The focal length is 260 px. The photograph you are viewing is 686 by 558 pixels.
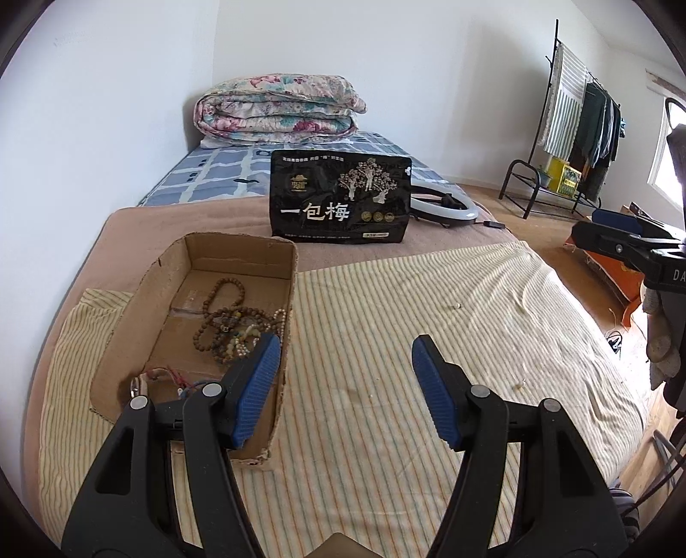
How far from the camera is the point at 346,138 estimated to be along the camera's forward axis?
3.711ft

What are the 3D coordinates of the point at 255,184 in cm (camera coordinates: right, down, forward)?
(-22.9, -22.3, 63.3)

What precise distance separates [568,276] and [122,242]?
1829mm

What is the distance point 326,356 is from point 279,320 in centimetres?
7.0

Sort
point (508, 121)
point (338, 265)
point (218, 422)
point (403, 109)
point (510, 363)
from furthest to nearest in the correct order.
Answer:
point (508, 121), point (403, 109), point (338, 265), point (510, 363), point (218, 422)

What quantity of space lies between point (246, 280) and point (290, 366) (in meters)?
0.142

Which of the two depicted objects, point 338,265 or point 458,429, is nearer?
point 458,429

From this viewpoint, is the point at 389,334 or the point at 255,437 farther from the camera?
the point at 389,334

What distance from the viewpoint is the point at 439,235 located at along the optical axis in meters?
0.519

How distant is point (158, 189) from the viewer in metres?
0.614

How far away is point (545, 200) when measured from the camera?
1.991 metres

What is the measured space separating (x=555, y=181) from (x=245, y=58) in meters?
2.405

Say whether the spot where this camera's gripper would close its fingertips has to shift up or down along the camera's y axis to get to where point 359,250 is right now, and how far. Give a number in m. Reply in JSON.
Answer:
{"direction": "up", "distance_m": 0.069}

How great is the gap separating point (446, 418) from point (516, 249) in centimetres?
58.4

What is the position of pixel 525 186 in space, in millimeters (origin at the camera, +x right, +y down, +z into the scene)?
(1678, -776, 1938)

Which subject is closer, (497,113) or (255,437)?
(255,437)

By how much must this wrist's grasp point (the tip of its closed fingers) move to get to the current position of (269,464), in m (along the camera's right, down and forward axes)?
(-0.064, 0.133, 0.047)

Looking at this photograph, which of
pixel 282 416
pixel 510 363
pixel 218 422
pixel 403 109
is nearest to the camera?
pixel 218 422

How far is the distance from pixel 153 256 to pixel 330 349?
13.30 inches

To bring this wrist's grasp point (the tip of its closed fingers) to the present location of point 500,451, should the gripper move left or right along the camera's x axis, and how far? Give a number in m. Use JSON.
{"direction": "right", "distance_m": 0.040}

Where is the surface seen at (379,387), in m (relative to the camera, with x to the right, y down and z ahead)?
(0.037, 0.120, 0.252)

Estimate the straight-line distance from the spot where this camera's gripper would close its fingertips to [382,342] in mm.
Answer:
180

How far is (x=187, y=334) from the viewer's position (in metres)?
0.261

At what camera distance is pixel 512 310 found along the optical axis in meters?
0.363

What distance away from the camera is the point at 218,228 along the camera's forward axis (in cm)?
45.0

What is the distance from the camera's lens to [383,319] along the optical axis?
1.078 ft

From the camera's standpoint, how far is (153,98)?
0.519m
